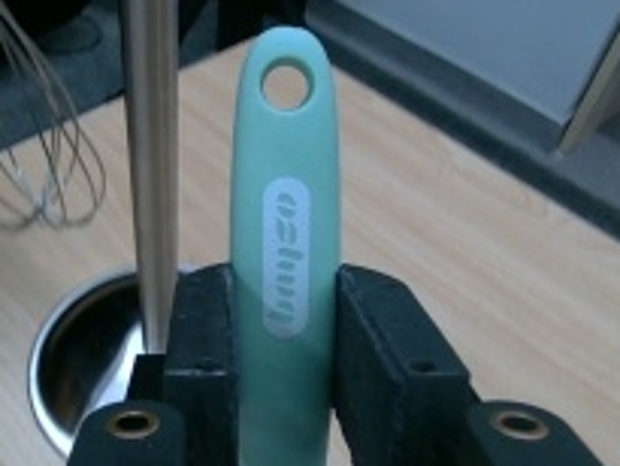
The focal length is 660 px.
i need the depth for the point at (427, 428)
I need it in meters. 0.076 m.
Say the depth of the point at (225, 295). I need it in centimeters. 9.4 cm.
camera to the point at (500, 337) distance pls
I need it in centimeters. 41.2 cm.
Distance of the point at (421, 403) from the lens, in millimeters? 75 mm.
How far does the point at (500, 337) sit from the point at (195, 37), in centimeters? 147.6 cm.
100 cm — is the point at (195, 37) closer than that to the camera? No.
